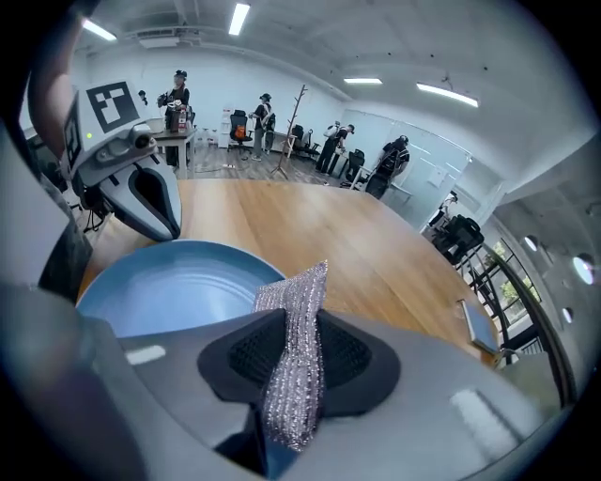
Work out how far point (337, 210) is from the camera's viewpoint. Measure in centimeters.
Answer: About 40.5 centimeters from the camera.
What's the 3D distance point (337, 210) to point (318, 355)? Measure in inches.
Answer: Best guess: 14.6 inches.
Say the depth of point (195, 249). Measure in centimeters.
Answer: 14.3 centimeters, roughly.
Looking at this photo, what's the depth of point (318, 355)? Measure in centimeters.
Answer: The depth is 9.3 centimeters.
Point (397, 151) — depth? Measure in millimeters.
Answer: Depth: 1640 millimeters.
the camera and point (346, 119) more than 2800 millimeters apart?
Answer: yep
